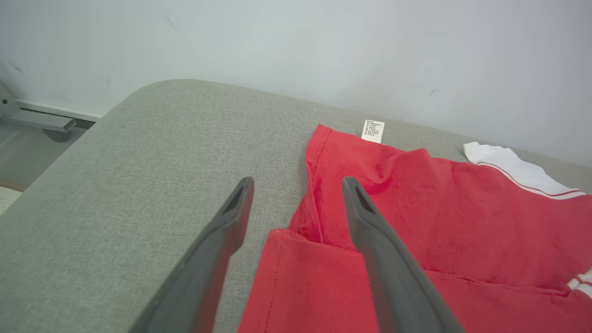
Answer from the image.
Q: distance from camera to point [88, 220]? Write numbers in words.
A: seven inches
Q: Any idea how far point [285, 308] is from point [88, 220]? Write numbers in words.
A: seven inches
Q: Give the depth of point [285, 308] relative to the camera. Write numbers in words.
A: six inches
